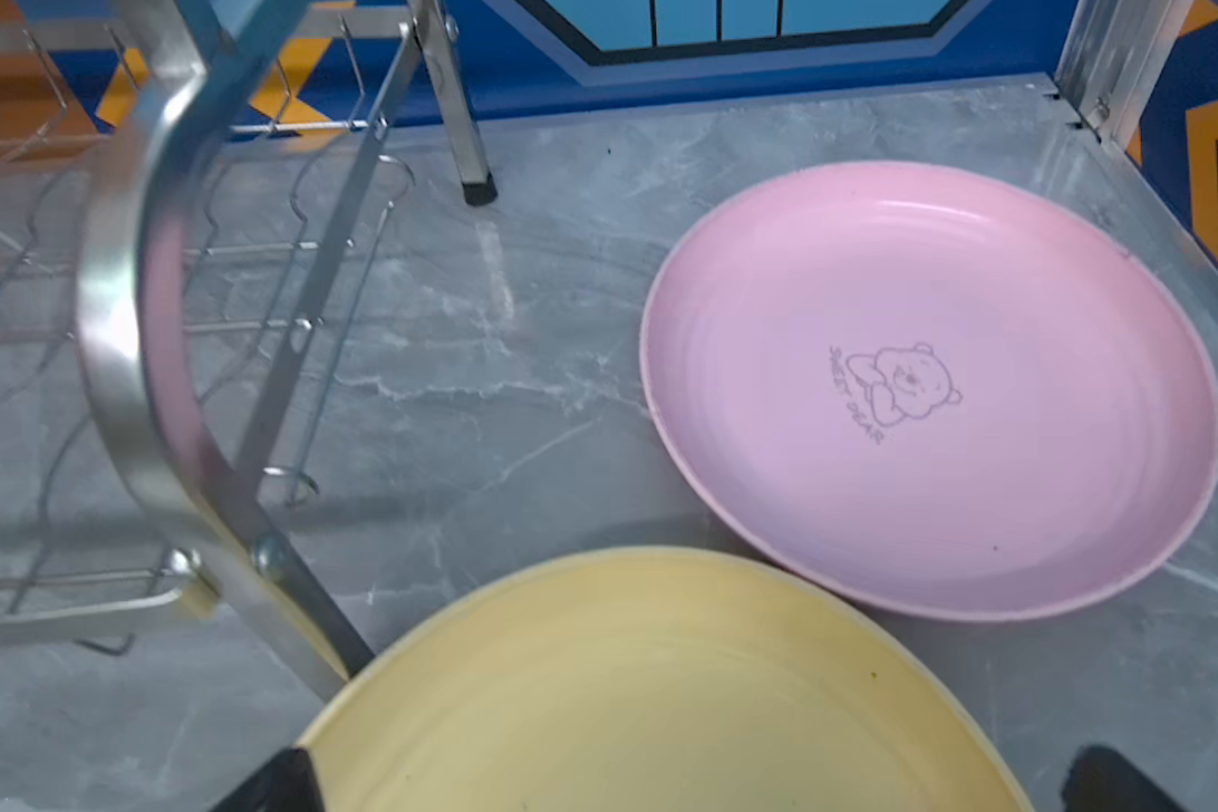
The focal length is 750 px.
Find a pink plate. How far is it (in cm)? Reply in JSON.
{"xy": [936, 403], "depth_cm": 28.2}
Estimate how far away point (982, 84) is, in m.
0.45
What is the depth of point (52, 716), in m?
0.22
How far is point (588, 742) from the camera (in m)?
0.21
